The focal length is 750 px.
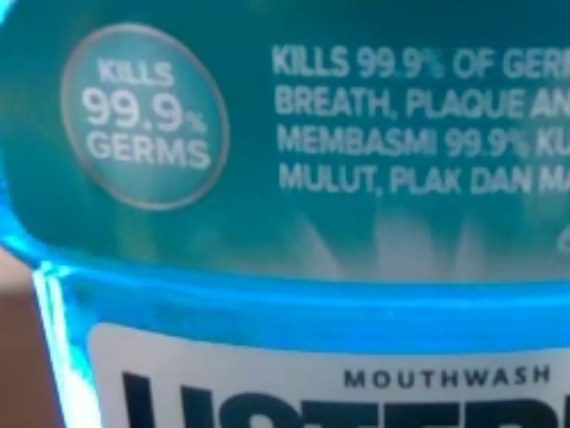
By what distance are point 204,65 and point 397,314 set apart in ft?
0.068

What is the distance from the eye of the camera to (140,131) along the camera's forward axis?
51mm

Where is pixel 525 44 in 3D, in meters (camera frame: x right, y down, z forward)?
(0.014, -0.010, 0.043)

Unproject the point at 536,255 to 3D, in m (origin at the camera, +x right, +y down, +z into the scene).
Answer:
(0.017, 0.003, 0.048)

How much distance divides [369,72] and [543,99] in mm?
11

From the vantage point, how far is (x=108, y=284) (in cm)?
5.7

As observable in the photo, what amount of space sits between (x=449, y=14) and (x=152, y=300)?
29 mm

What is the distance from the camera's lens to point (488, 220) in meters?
0.047

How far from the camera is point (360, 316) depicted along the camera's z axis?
0.051 meters

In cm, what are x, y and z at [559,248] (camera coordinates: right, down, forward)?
(1.8, 0.2, 4.8)

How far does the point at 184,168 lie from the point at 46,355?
0.315m

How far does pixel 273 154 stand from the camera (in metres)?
0.048

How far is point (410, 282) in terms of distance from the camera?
0.162 ft

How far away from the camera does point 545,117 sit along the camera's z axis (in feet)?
0.145

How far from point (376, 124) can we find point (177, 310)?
20 mm

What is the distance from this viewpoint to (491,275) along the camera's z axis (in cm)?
4.9

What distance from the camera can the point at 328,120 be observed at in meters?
0.046
